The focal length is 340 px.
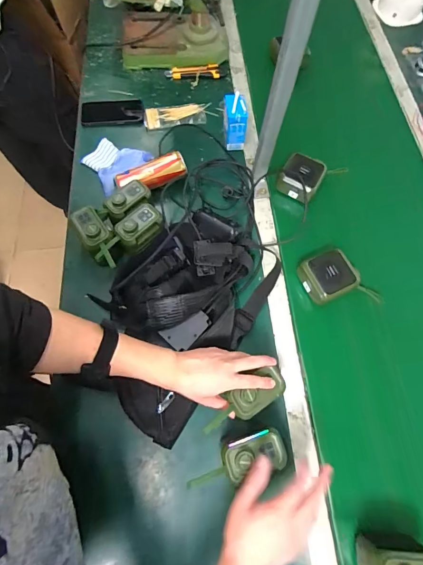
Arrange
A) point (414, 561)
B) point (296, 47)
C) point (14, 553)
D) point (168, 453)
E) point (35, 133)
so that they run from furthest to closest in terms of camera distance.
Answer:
point (35, 133), point (168, 453), point (414, 561), point (296, 47), point (14, 553)

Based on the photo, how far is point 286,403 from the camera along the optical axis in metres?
0.61

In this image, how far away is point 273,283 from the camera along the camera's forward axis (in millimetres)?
665

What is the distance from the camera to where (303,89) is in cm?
122.6

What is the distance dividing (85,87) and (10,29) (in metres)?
0.18

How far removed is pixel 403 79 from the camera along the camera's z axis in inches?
32.80

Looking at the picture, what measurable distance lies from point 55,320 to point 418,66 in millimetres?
1090

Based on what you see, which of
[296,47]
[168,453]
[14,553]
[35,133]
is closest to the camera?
[14,553]

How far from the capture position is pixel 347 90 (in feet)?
3.76

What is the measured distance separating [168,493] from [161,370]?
0.733 feet

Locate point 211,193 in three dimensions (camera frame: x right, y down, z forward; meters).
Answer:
(0.002, -0.207, 0.733)

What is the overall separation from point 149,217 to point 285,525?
0.49m

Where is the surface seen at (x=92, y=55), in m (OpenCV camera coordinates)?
(-0.315, -0.616, 0.844)

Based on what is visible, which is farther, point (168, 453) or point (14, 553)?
point (168, 453)

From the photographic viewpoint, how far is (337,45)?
1068mm

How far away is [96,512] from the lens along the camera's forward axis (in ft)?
1.85

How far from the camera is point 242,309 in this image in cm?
65.0

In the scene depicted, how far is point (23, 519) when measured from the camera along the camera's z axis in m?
0.33

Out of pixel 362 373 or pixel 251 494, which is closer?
pixel 251 494

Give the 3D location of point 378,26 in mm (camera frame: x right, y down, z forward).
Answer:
(518, -797, 929)

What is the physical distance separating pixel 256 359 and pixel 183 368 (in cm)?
11.1

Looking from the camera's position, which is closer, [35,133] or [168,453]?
[168,453]

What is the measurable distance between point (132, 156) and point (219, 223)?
278 mm
